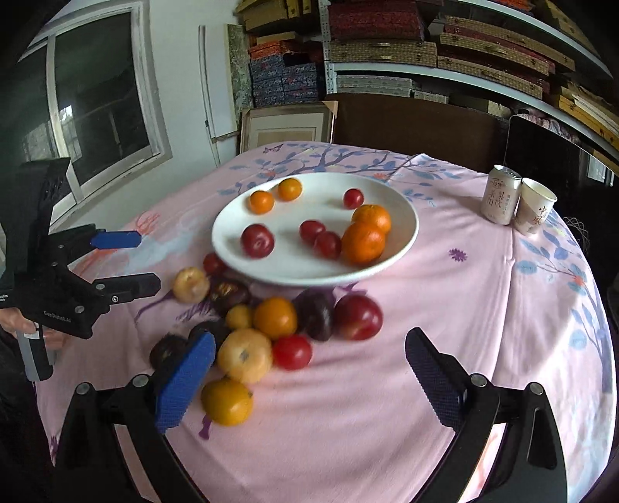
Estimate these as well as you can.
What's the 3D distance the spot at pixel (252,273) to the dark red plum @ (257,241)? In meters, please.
0.051 meters
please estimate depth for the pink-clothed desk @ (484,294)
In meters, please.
0.210 meters
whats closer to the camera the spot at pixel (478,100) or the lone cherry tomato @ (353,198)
the lone cherry tomato @ (353,198)
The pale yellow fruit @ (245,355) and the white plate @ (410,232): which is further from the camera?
the white plate
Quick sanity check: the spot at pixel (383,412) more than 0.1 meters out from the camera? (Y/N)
Y
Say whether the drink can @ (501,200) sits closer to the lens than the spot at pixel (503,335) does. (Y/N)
N
